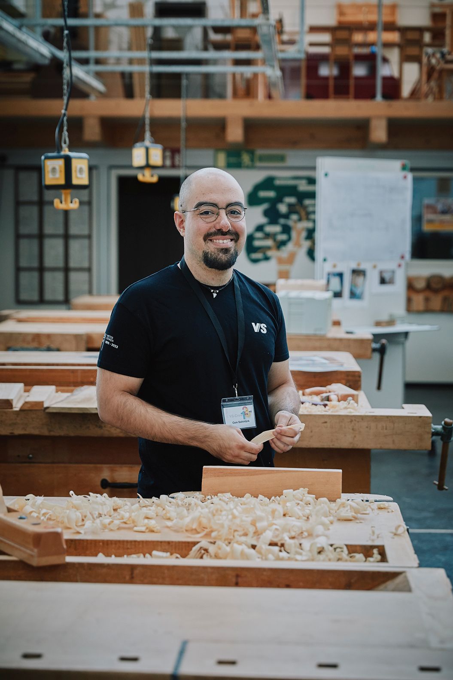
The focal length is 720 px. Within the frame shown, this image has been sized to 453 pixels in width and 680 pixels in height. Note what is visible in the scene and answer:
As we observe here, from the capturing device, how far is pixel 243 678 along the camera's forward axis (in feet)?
2.96

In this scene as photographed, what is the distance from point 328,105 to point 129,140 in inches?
97.7

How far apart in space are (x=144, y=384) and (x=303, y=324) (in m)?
2.29

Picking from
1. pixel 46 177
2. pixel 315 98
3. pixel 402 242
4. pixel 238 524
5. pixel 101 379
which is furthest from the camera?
pixel 315 98

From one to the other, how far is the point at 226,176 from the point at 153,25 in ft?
12.9

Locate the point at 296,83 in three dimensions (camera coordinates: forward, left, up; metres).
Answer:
(8.81, -0.86, 3.16)

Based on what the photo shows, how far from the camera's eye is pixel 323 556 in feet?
4.52

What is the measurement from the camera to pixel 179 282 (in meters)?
2.11

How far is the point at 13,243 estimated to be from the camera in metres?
8.98

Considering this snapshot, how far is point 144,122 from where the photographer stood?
840 cm

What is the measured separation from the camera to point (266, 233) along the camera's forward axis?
8.85 meters

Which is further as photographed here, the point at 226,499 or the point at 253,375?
the point at 253,375

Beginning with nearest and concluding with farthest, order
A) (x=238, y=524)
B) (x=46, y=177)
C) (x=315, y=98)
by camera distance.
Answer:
(x=238, y=524), (x=46, y=177), (x=315, y=98)

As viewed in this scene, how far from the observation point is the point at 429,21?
1026 centimetres

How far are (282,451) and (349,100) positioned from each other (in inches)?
261

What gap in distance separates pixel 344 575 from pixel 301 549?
0.54ft

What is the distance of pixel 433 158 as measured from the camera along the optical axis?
28.9ft

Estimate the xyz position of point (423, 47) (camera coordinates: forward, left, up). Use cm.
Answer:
(807, -222, 330)

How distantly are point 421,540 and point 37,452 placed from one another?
2367 millimetres

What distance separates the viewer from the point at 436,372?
9.00 meters

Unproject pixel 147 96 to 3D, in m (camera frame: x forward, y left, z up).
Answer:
(5.94, 0.66, 2.02)

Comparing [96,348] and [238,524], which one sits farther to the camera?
[96,348]
